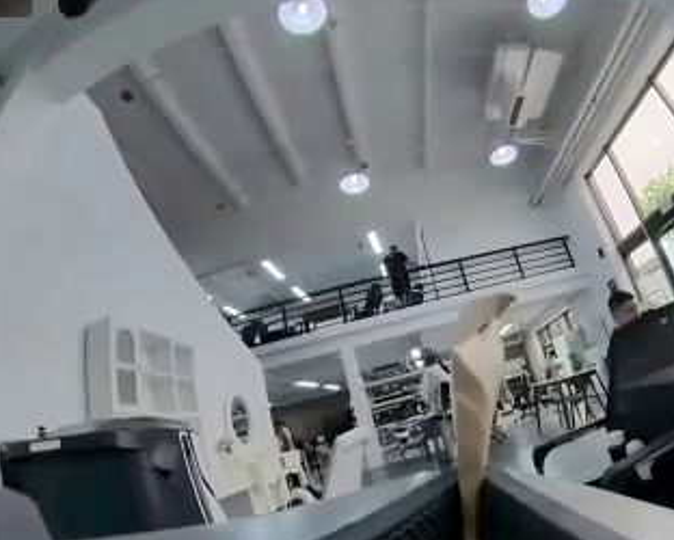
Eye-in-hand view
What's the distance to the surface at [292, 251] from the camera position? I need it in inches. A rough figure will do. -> Roughly 272 inches
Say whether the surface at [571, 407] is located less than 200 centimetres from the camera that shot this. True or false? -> False
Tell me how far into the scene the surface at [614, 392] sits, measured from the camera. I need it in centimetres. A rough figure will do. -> Roughly 80 centimetres
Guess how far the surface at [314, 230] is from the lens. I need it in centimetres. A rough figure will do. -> Roughly 683 centimetres
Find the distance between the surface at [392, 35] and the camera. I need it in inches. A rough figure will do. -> Roughly 172 inches
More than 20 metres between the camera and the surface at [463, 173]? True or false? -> False
